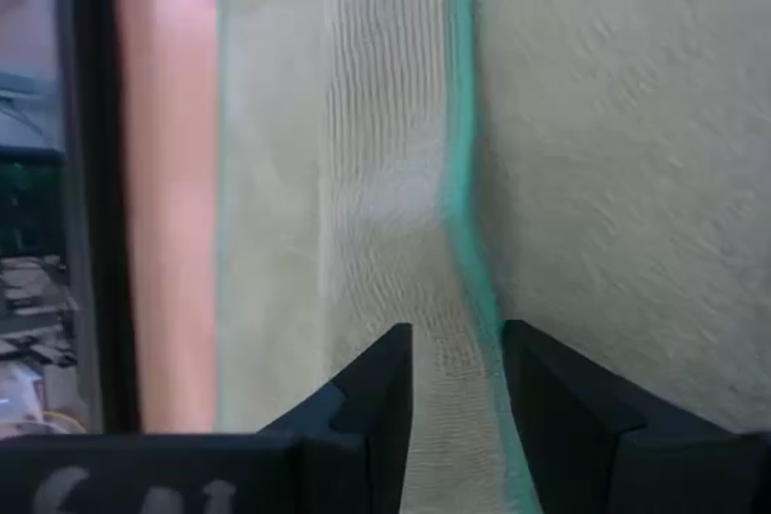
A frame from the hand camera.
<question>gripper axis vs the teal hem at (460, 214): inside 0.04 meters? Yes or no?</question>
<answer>yes</answer>
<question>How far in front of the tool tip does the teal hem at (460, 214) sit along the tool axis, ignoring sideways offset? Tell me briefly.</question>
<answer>Around 0.021 meters to go.</answer>
